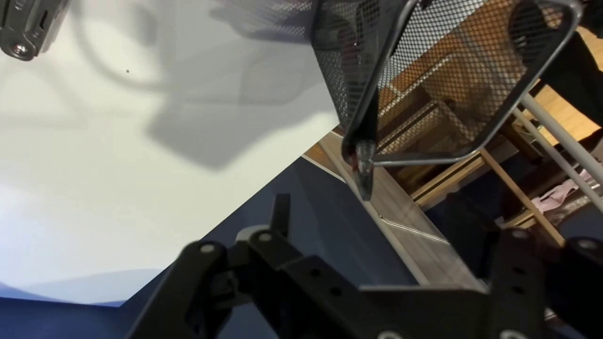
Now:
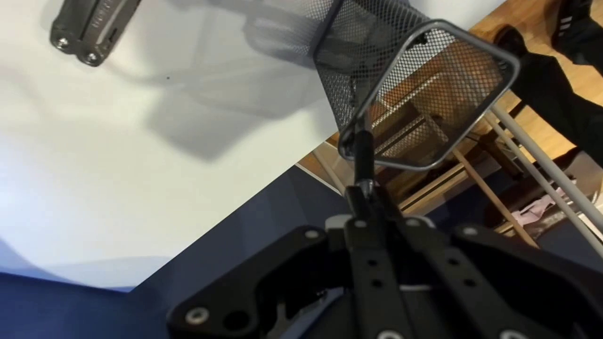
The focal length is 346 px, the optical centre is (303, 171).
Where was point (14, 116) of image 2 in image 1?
out of view
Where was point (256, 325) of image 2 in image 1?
on the gripper
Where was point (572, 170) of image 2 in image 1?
[597, 152]
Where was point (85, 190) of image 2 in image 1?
[52, 205]
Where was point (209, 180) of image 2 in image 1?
[195, 186]
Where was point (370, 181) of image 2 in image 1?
moved
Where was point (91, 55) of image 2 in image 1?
[20, 46]
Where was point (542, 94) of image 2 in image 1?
[562, 72]
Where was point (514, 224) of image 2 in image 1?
[534, 212]
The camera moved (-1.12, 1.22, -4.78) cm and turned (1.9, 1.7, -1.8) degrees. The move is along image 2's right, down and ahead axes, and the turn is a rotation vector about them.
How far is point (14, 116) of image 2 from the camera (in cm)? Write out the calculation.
Same point in image 1: out of view, so can't triangulate
Depth ≈ 25.8 cm
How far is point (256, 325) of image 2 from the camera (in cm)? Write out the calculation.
Same point in image 1: it moves with the camera, so can't triangulate
Depth ≈ 8.7 cm
